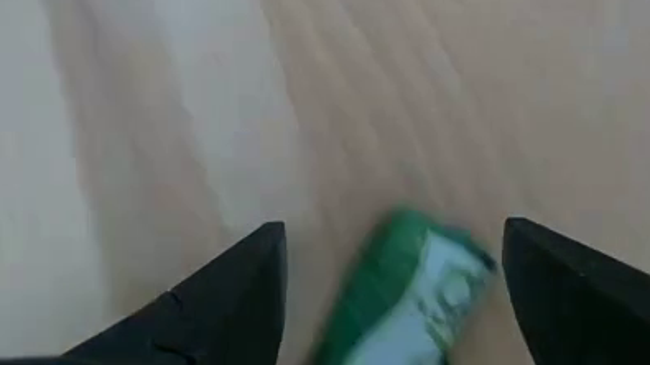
Estimate depth: the spot at (148,43). Reply in plain English.

Depth: 11.8 cm.

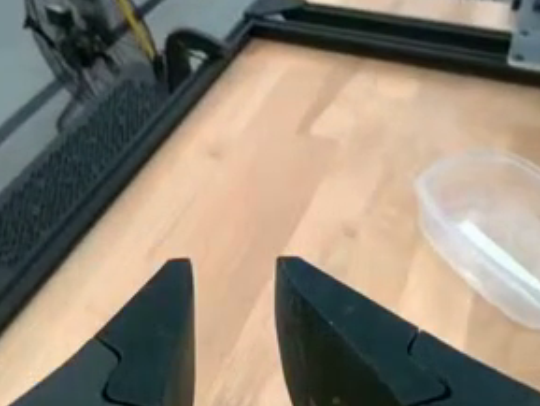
Estimate depth: the spot at (425,309). Reply in plain English.

Depth: 45.7 cm.

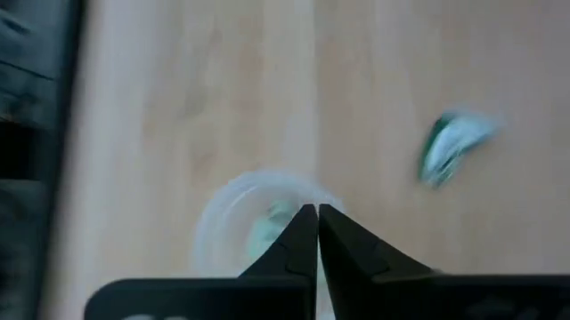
Estimate depth: the spot at (65,61). Reply in plain English.

Depth: 35.1 cm.

